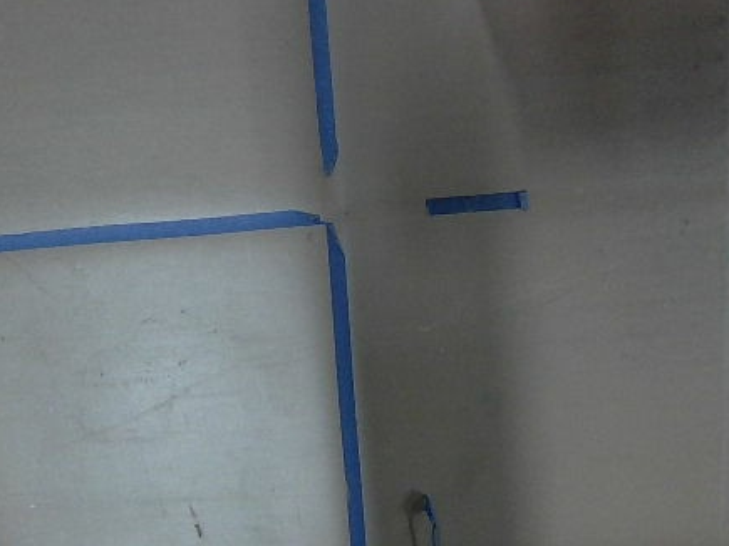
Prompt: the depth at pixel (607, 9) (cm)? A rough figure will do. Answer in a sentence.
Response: Pixel (607, 9) sits 46cm from the camera.

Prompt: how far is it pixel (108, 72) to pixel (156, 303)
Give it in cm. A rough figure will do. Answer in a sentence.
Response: distance from pixel (108, 72) to pixel (156, 303) is roughly 14cm

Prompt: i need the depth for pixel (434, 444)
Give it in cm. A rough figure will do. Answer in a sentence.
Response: Pixel (434, 444) is at a depth of 49cm.

